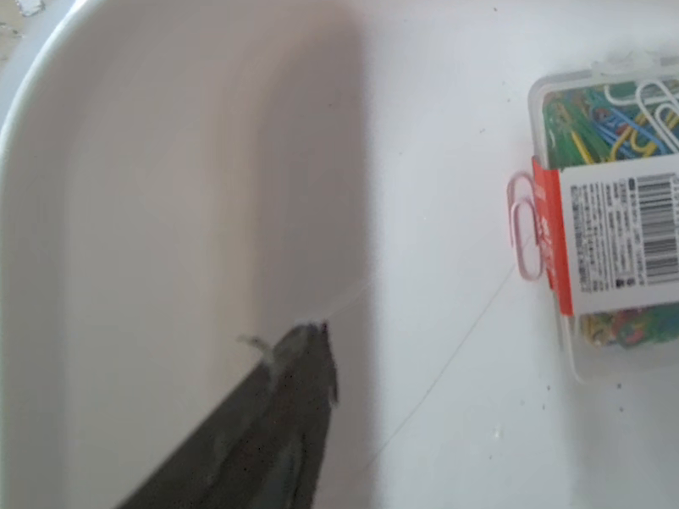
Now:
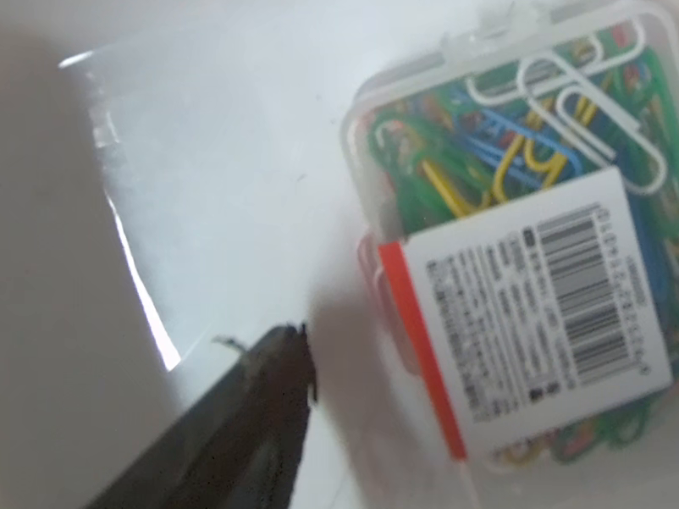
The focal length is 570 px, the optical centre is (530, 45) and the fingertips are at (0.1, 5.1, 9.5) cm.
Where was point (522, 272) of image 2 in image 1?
[624, 204]
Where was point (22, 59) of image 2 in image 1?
[336, 22]
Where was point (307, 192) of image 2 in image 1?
[490, 136]
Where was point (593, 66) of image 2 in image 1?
out of view
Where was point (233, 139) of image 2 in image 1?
[448, 93]
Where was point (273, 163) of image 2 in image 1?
[470, 115]
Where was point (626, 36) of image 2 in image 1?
out of view
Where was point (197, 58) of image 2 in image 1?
[436, 40]
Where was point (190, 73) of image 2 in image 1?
[430, 48]
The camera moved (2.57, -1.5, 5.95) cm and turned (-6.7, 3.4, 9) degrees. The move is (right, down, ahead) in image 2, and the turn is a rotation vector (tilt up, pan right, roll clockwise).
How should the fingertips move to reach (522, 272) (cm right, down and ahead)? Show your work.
Same point in image 1: (624, 204)
Lens distortion: small
Corrected for the turn = (624, 204) rotated by (6.7, -3.4, -9) degrees = (606, 120)
Shift in y = 120 - 272 = -152 px
Pixels from centre = 120 - 45 = 75 px
Depth = (focal length × move down - pixels from centre × move ahead) / shift = (570 × (-1.5) - 75 × 5.95) / (-152) = (-855 - 446.25) / (-152) = -1301.25 / (-152) = 8.6 cm
Right of the camera ≈ -0.1 cm
Down from the camera ≈ 3.2 cm
From the fingertips = (right, down, depth) - fingertips = (-0.1, 3.2, 8.6) - (0.1, 5.1, 9.5) = (-0.2, -1.9, -0.9) cm
Between the fingers? no
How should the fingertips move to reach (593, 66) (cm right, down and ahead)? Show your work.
Same point in image 1: out of view, so can't triangulate
Estimated depth ≈ 9.6 cm
Right of the camera = (x - centre x) × depth / focal length = (593 - 530) × 9.6 / 570 = 1.1 cm
Down from the camera = (y - centre y) × depth / focal length = (66 - 45) × 9.6 / 570 = 0.4 cm
From the fingertips = (right, down, depth) - fingertips = (1.1, 0.4, 9.6) - (0.1, 5.1, 9.5) = (1.0, -4.7, 0.1) cm
Between the fingers? no
